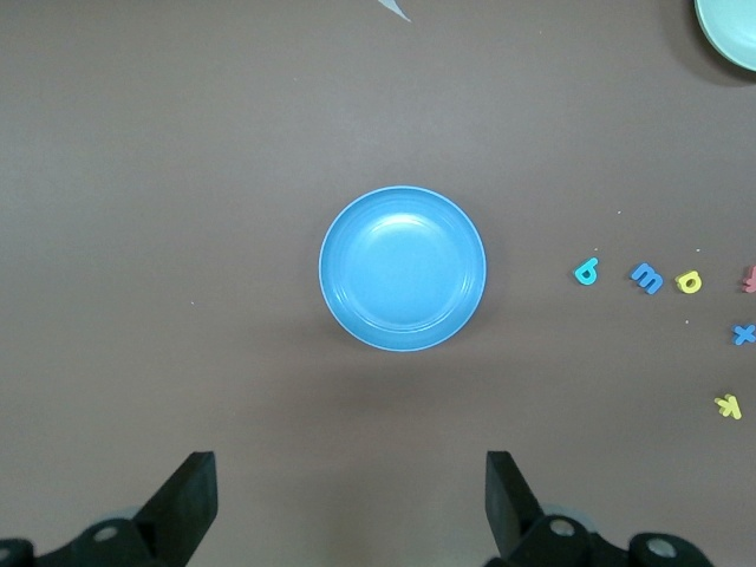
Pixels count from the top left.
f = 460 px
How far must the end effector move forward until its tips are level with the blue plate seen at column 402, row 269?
402 mm
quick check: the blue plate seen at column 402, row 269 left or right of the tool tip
Right
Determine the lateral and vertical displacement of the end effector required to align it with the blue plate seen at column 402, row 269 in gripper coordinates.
35 mm to the right, then 50 mm up
